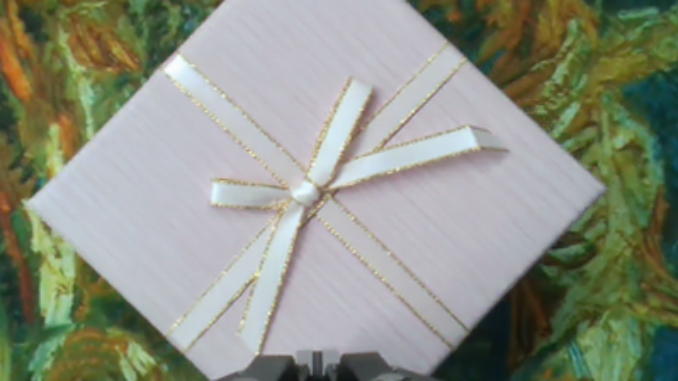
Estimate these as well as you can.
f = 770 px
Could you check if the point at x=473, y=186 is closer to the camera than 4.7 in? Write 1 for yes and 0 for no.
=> 0
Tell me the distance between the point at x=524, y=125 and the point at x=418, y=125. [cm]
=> 4.1 cm
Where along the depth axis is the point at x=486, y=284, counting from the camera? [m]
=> 0.295 m
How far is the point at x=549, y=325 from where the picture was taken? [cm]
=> 37.9 cm
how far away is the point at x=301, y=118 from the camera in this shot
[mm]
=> 283 mm
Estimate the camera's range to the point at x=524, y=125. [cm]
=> 29.2 cm
